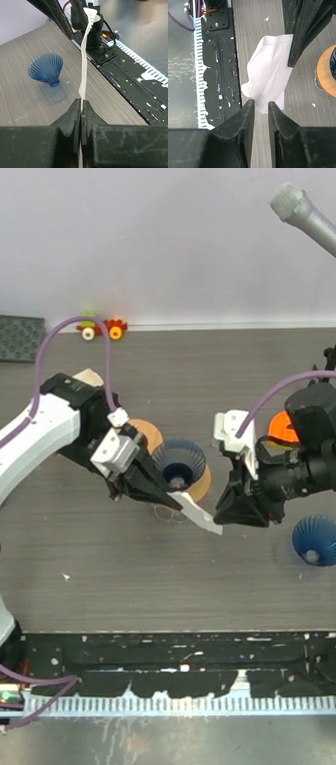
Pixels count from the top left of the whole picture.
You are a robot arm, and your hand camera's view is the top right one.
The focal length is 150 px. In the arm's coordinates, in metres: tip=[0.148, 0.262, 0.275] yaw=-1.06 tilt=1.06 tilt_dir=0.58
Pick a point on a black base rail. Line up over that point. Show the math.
Black base rail: at (222, 70)
Where the gripper would land: (273, 110)
Gap right in the image ≈ -0.149 m
Gap up in the image ≈ 0.117 m
Image right, in the arm's axes = (cos(yaw), sin(yaw)) = (cos(-1.06), sin(-1.06)) = (0.489, -0.872)
Image up, in the arm's axes = (-sin(yaw), cos(yaw)) = (0.872, 0.489)
Move = gap right × image right + gap up × image up = -0.149 × (0.489, -0.872) + 0.117 × (0.872, 0.489) = (0.029, 0.187) m
Target = tip + move = (0.148, 0.262) + (0.029, 0.187) = (0.177, 0.449) m
Distance to move = √(0.029² + 0.187²) = 0.189 m
Lined up before the move (within 0.02 m)? 0.189 ≥ 0.02, so no
